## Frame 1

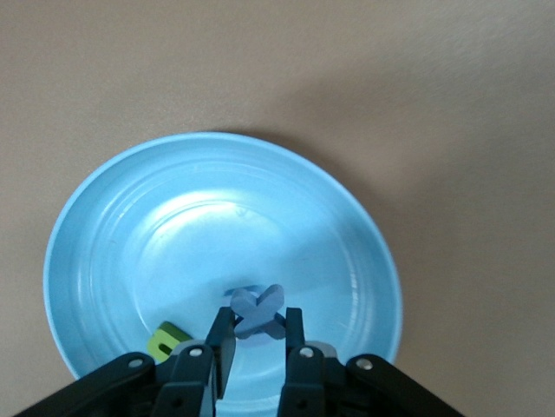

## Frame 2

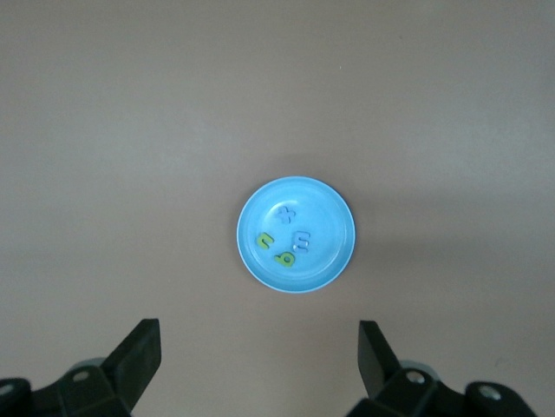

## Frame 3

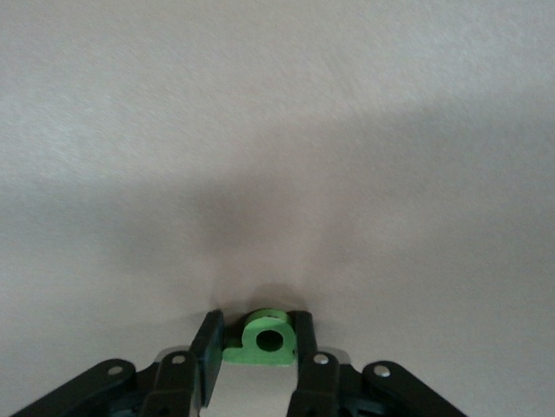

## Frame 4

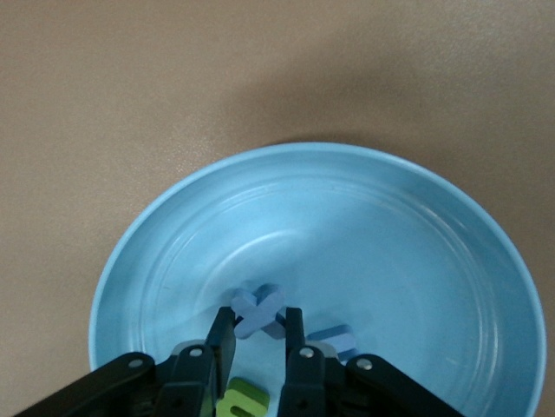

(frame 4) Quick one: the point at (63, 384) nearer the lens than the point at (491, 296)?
no
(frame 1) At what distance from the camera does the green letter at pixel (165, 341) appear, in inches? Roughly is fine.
8 inches
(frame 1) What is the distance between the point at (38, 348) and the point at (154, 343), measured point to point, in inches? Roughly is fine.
4 inches
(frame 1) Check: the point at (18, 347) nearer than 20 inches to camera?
yes
